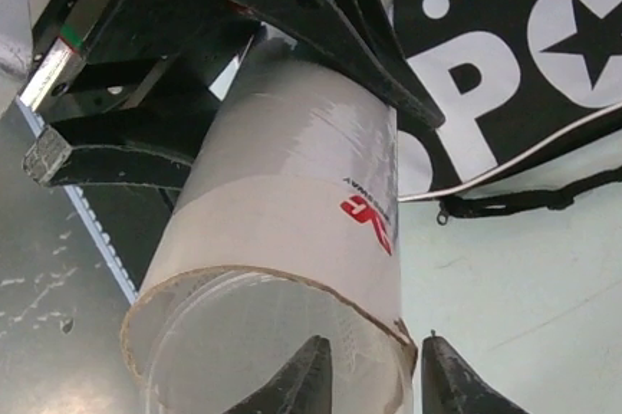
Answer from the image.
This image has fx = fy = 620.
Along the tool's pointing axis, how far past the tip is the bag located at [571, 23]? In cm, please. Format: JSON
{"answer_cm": 34.1}
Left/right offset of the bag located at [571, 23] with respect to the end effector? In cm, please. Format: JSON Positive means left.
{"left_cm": -14.3}
